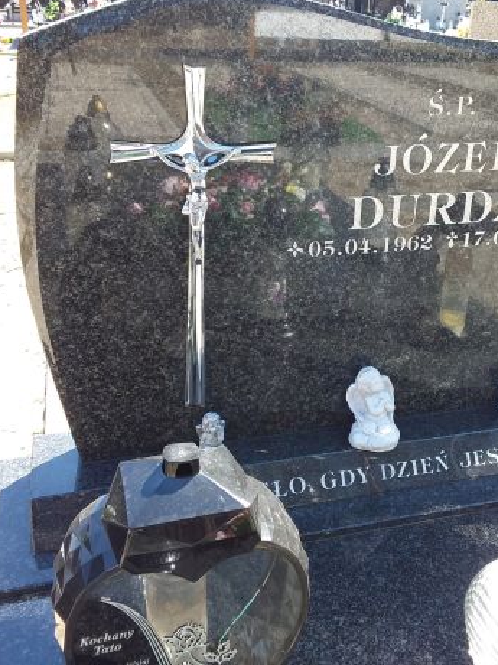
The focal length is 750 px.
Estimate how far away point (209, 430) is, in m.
1.214
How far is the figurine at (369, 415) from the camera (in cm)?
128.0
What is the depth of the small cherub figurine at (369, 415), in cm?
128.0
